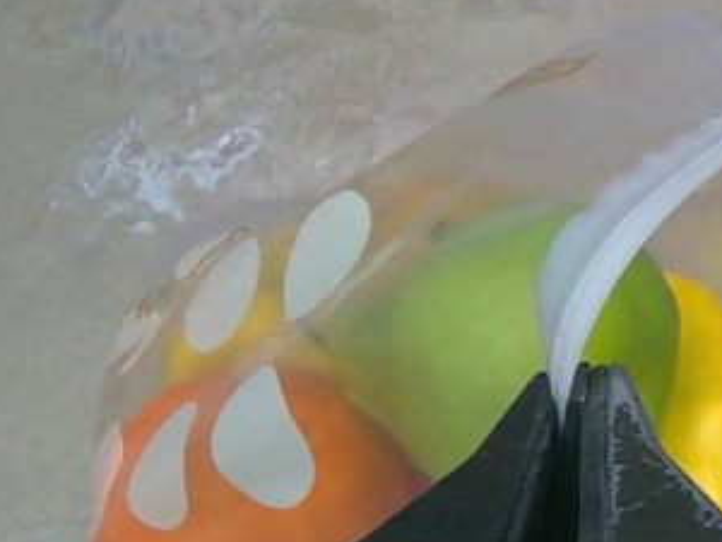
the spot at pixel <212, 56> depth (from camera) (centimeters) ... 42
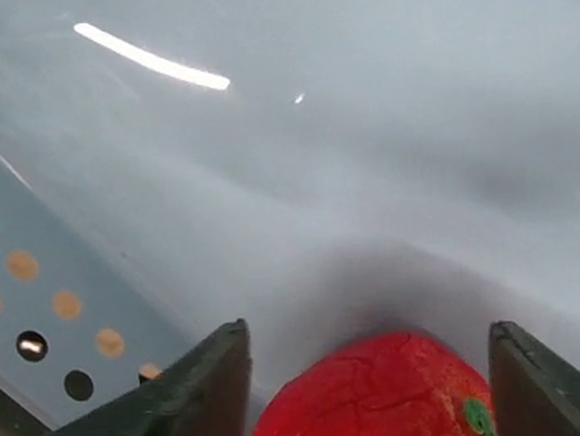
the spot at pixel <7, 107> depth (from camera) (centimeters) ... 20
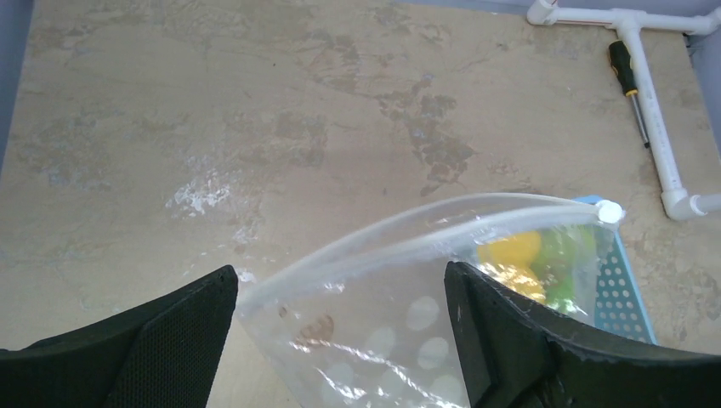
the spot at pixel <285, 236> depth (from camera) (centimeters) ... 48
